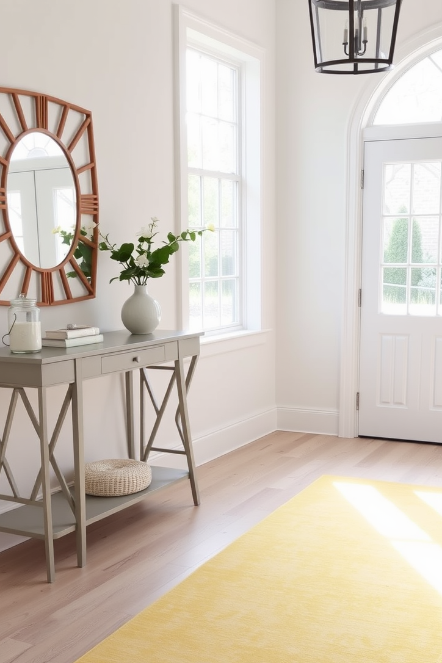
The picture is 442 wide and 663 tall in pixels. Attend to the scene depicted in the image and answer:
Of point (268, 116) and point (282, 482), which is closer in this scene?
point (282, 482)

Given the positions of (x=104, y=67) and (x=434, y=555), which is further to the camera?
(x=104, y=67)

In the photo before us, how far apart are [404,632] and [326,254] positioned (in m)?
3.42

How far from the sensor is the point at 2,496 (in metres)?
3.17

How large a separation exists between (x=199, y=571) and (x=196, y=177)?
8.95 feet

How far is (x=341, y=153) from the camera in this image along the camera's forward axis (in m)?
5.55

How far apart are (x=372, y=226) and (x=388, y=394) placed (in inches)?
45.4

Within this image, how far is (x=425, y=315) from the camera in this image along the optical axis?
17.6ft

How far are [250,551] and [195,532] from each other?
37cm

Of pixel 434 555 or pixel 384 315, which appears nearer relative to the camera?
pixel 434 555

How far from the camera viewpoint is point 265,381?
5.77 m

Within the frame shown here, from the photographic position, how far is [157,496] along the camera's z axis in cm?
427

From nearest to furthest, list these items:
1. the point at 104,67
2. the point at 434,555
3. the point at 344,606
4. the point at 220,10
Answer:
the point at 344,606 → the point at 434,555 → the point at 104,67 → the point at 220,10

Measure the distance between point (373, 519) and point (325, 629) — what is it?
1237 mm

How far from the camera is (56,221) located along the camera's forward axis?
366 centimetres

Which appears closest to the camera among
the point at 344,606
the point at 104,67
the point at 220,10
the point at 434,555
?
the point at 344,606

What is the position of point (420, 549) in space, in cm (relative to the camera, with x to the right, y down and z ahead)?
(86, 94, 342)

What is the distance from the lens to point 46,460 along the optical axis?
301cm

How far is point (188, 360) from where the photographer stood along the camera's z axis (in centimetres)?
481

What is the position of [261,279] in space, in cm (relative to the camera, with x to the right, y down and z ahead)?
(28, -36, 565)

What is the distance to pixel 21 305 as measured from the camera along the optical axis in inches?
124

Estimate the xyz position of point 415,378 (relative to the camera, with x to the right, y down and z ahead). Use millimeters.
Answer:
(1321, 322, 5445)

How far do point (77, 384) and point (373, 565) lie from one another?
141 centimetres
